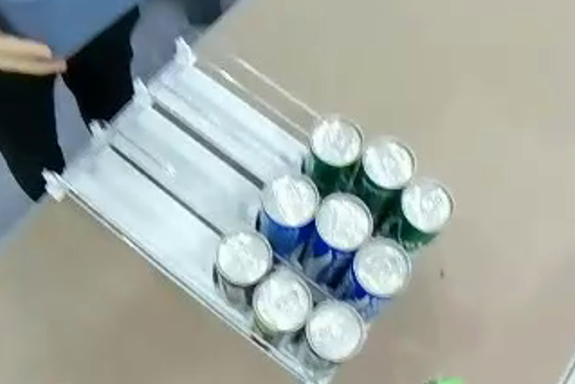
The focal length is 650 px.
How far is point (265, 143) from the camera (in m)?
0.751
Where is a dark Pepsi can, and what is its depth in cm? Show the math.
Location: (291, 197)
Edges: (260, 211), (311, 221)
Span in the image = sqrt((311 - 260)**2 + (221 - 211)**2) = 52 px
Real span ~ 4.7 cm
Depth = focal length * real span / span in the image = 650 * 4.7 / 52 = 58.8 cm
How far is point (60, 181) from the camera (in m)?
0.722
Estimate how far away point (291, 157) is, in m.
0.744
